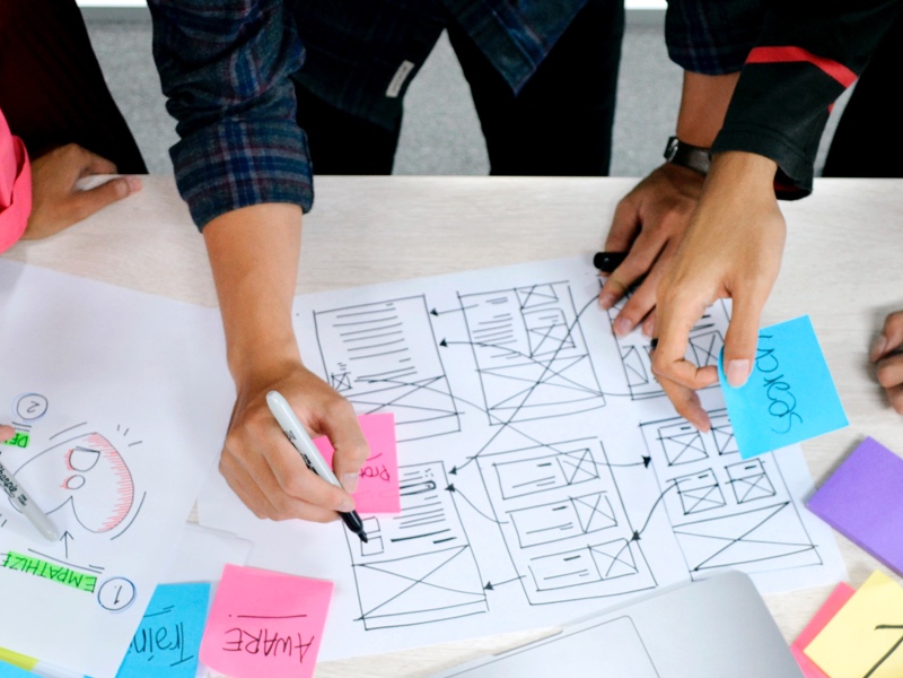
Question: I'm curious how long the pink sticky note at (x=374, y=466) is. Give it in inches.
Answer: Looks like 2.6 in.

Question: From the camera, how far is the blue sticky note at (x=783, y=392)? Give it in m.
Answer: It's roughly 0.659 m from the lens.

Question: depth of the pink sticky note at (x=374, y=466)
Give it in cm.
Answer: Looks like 66.3 cm.

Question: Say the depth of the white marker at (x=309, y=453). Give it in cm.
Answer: The camera is 59.2 cm from the white marker at (x=309, y=453).

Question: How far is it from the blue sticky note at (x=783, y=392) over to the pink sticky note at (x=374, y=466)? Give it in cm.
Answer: It's about 28.4 cm.

